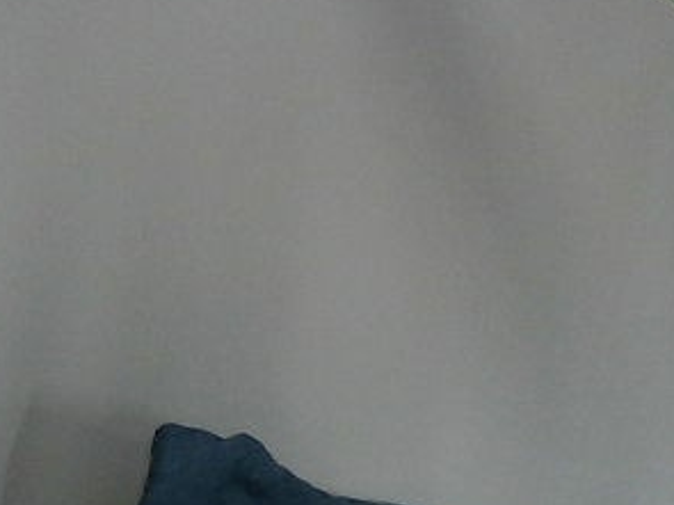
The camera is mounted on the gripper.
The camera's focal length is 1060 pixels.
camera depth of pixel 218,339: 31.1 cm
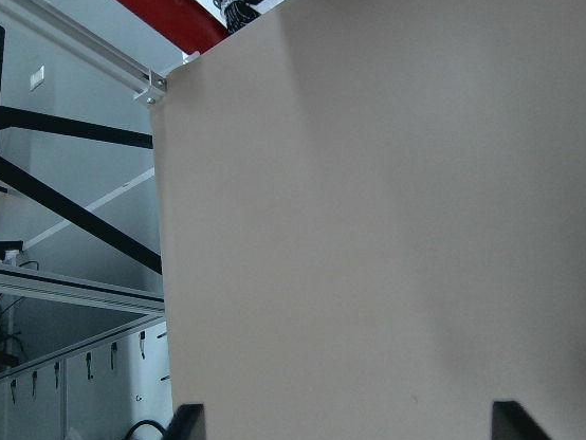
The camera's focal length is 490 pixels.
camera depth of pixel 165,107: 55.5 cm
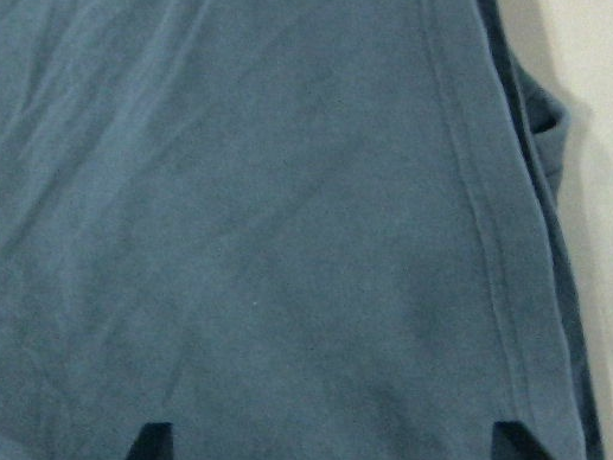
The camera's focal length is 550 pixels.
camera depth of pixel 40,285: 27.8 cm
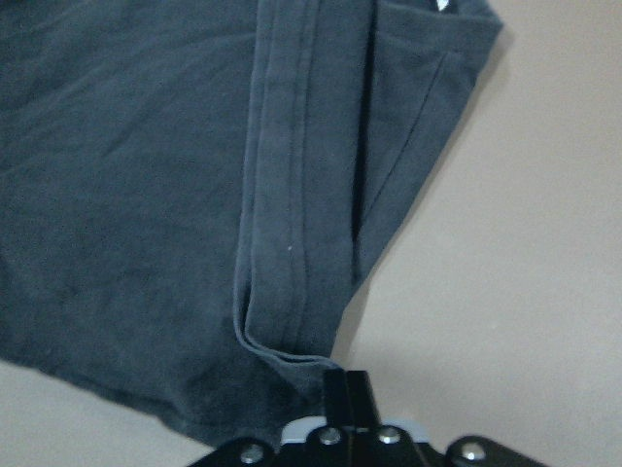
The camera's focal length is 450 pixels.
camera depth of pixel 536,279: 18.8 cm
